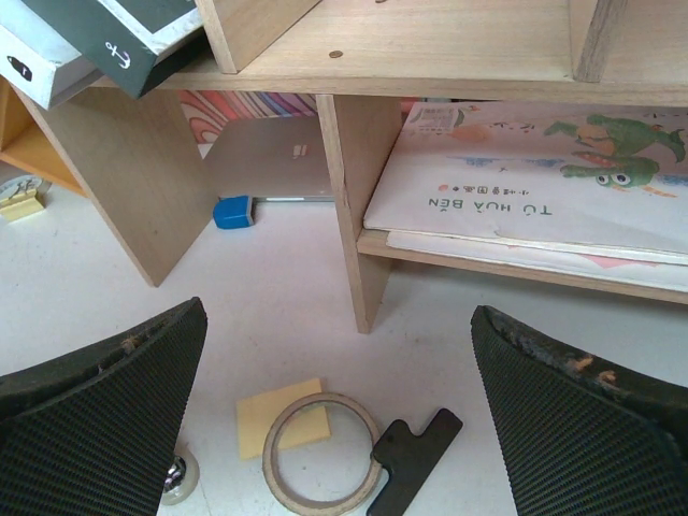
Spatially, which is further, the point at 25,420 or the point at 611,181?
the point at 611,181

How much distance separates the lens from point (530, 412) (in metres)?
0.105

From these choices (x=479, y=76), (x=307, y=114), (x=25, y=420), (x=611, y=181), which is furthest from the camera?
(x=307, y=114)

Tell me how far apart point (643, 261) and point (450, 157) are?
0.159m

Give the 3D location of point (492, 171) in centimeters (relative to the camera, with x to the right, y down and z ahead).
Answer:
(11.7, -7.1, 33.2)

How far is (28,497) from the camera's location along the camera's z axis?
7.0cm

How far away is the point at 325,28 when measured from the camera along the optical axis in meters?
0.279

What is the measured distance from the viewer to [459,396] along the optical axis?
35.7cm

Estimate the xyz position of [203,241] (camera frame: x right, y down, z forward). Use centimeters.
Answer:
(-17.4, -2.7, 53.2)

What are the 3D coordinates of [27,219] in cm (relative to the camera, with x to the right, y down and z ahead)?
(-45.7, -6.2, 61.1)

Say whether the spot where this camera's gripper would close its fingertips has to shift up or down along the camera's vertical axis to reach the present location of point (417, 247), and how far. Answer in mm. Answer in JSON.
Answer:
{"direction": "up", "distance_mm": 28}

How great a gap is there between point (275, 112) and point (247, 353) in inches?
17.98

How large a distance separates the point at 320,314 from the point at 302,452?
5.36 inches

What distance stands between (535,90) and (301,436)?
0.294 metres

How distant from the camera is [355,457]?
0.332m

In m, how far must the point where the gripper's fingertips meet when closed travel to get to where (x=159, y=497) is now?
0.076

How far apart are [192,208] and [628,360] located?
0.481 metres

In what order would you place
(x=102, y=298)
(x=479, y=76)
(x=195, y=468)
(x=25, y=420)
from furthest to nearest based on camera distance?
(x=102, y=298), (x=195, y=468), (x=479, y=76), (x=25, y=420)

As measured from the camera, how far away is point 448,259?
30.1 centimetres

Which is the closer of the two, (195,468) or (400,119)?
(195,468)

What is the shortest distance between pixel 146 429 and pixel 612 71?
23.2 cm

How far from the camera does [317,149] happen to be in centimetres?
62.4

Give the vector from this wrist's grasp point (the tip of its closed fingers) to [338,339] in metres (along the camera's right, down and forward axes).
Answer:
(-0.003, 0.056, 0.260)

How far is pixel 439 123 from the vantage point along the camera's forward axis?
0.396 meters

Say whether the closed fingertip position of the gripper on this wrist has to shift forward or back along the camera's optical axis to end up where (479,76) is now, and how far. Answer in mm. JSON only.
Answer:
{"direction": "forward", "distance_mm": 56}

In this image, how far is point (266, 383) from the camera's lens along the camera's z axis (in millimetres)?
386

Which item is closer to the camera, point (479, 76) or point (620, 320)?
point (479, 76)
